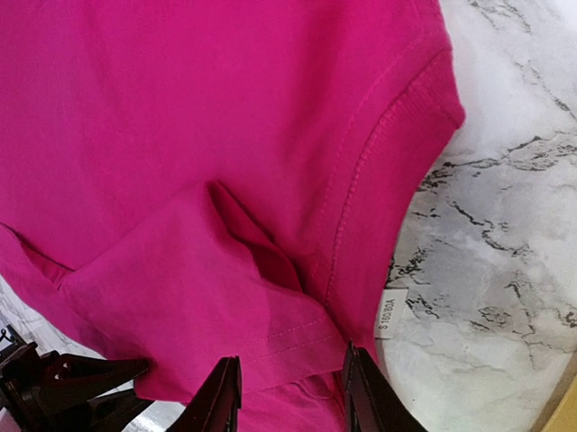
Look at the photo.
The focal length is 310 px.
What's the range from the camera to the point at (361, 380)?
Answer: about 7.0 centimeters
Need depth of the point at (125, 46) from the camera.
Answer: about 11.9 centimeters
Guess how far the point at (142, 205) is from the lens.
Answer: about 14.3 centimeters
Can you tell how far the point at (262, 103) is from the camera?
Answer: about 9.8 centimeters
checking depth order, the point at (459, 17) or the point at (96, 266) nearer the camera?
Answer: the point at (459, 17)
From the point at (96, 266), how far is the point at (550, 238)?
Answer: about 21.8 centimeters
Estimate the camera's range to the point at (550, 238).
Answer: about 7.7 centimeters
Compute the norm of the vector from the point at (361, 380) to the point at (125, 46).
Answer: about 16.2 centimeters
